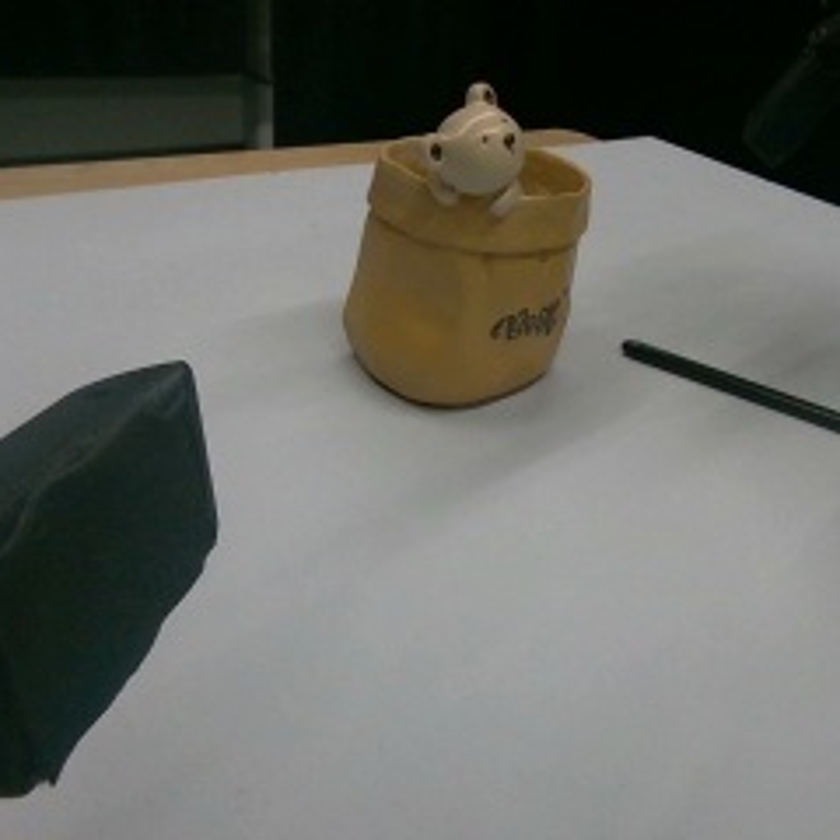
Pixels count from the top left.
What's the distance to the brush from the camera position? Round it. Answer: 32 cm
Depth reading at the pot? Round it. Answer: 25 cm
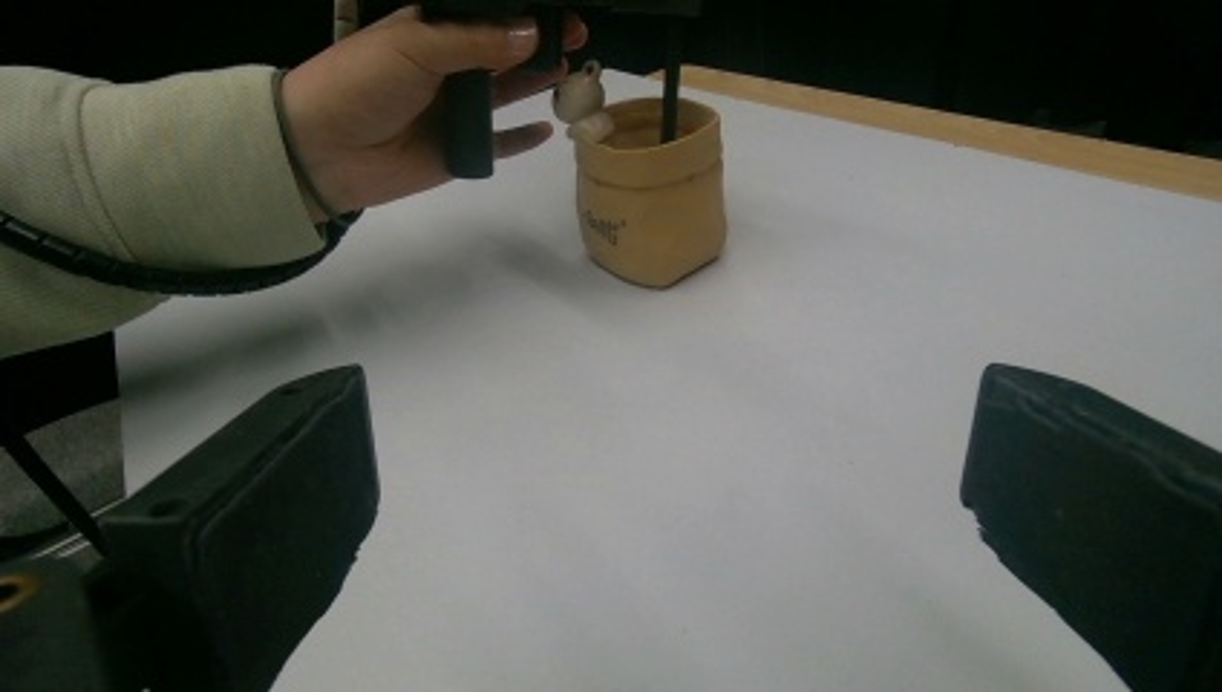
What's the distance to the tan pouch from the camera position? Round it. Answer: 30 cm
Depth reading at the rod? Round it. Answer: 32 cm
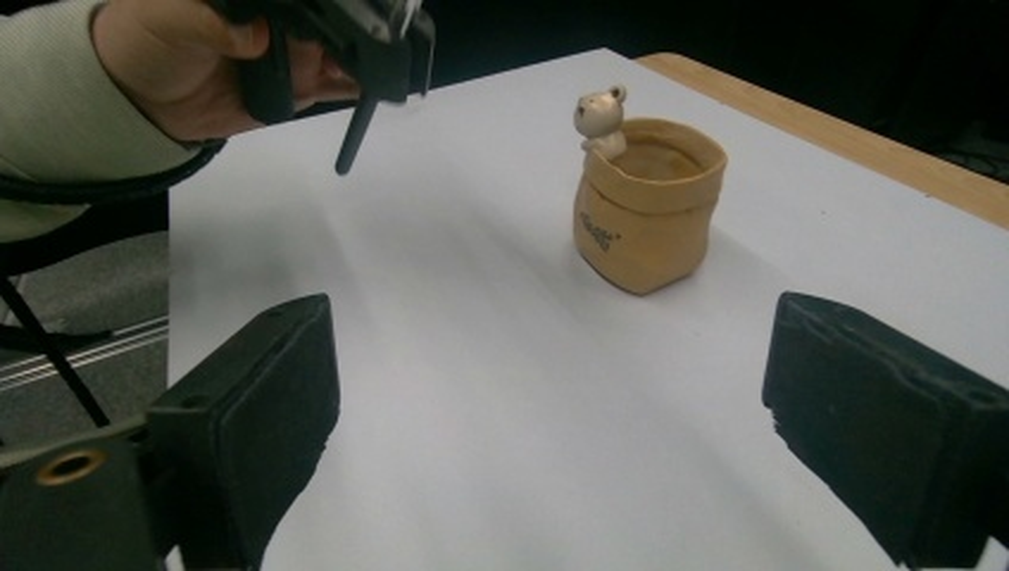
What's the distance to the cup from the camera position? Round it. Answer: 27 cm
